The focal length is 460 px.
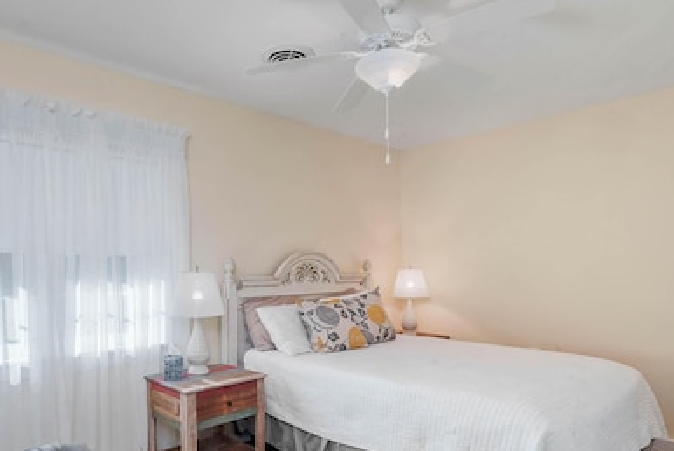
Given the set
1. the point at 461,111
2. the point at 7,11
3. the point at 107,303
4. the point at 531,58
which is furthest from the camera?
the point at 461,111

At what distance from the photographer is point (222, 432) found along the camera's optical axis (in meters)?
2.90

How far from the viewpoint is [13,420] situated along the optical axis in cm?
205

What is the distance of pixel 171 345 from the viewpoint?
2707 millimetres

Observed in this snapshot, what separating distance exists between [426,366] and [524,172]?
2.15 meters

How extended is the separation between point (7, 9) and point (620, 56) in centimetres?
323

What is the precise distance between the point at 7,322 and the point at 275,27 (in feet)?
6.55

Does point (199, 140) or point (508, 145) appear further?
point (508, 145)

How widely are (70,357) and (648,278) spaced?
3755 millimetres

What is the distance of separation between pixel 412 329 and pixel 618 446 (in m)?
2.17

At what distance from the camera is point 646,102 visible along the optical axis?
3528 millimetres

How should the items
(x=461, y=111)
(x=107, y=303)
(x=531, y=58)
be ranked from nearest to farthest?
(x=107, y=303) → (x=531, y=58) → (x=461, y=111)

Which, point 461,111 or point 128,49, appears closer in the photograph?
point 128,49

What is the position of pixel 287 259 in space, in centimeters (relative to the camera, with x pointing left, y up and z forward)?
(40, -27, 351)

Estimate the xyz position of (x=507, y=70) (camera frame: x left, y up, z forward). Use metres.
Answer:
(-1.00, 0.91, 3.05)

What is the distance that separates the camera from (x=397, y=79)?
2183 millimetres

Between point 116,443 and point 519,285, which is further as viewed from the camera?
point 519,285

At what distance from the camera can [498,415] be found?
1.91 metres

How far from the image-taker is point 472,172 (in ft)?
14.2

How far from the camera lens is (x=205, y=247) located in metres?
3.02

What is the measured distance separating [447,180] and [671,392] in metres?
2.28

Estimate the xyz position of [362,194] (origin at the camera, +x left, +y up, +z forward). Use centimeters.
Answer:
(-20, 26, 437)

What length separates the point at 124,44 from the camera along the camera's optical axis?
2.41m
